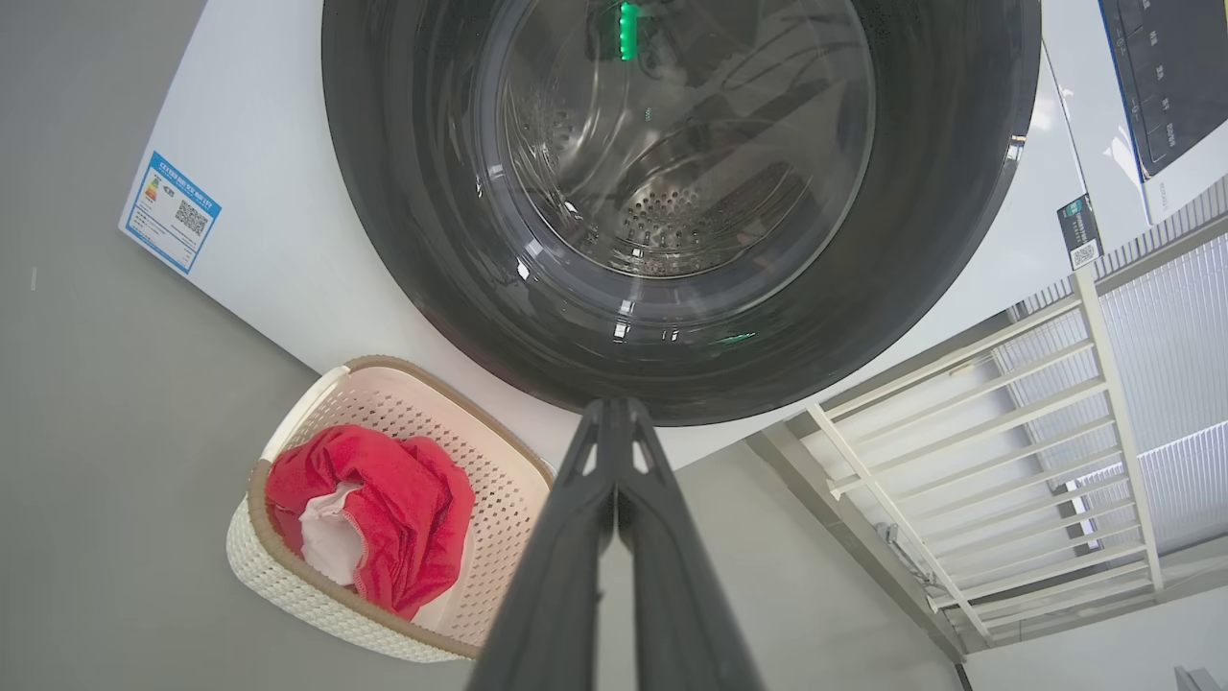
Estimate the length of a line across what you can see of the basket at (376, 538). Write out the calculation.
Real size ≈ 25.3 cm
Edges: (333, 635), (446, 385)
Size in the image = √((446 − 333)² + (635 − 385)²) = 274 px
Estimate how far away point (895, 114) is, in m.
0.323
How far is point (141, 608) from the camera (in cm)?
35.2
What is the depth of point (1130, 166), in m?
0.354
